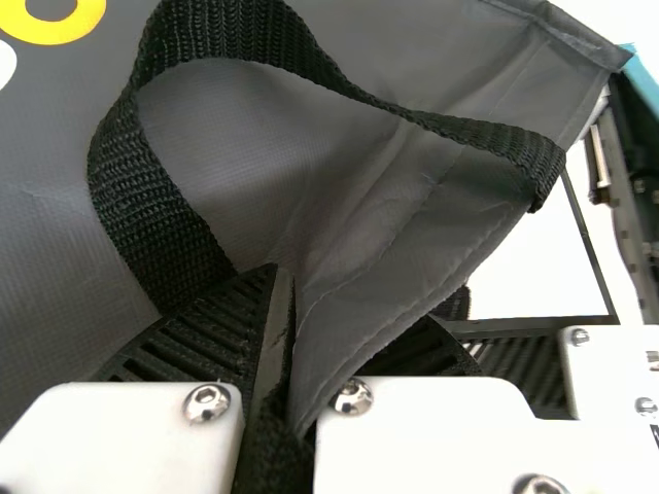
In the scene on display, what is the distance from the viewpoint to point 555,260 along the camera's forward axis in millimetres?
459
